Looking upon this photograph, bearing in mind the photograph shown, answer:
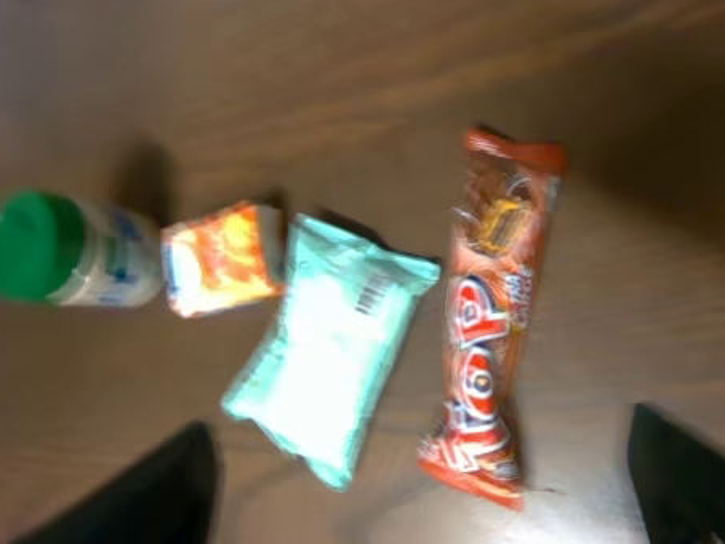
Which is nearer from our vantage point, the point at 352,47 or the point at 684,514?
the point at 684,514

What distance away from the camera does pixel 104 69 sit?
0.431m

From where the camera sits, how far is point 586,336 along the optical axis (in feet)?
0.777

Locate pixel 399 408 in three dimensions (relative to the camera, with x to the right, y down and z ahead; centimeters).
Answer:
(2.0, 7.4, 28.1)

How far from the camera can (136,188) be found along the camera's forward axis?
0.399m

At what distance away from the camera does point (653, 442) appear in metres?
0.080

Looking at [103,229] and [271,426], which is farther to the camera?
[103,229]

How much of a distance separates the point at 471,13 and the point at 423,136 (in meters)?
0.073

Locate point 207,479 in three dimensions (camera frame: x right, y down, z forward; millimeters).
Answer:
(-27, 37, 95)

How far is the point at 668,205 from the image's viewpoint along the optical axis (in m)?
0.225

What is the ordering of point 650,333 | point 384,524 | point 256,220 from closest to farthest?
point 650,333 → point 384,524 → point 256,220

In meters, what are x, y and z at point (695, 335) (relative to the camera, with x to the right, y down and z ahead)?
(0.146, 0.028, 0.214)

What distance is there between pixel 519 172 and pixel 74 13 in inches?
16.48

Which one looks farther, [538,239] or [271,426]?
[271,426]

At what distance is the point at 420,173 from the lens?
0.944ft

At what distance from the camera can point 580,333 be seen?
23.8 centimetres

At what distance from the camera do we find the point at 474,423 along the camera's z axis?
9.09 inches

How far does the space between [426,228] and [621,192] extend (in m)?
0.100

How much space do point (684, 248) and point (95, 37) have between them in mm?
461

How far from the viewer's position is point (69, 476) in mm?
404

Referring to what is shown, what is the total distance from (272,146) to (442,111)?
11.6 centimetres

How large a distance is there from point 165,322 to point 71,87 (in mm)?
230

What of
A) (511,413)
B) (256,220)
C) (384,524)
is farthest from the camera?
(256,220)
